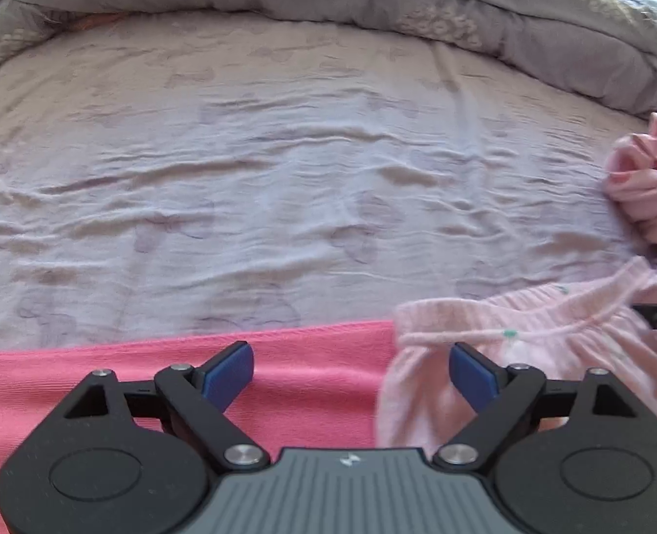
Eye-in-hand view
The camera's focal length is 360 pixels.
What's the distance to point (x=163, y=241) from the camera position? (in mm)
Answer:
~198 mm.
Now find how far point (x=642, y=371) is from point (x=606, y=386). (in mm)
Answer:
~116 mm.
Looking from the camera, how much further away is point (x=48, y=347) than point (x=606, y=386)? (in mm)
Answer:
~75 mm.
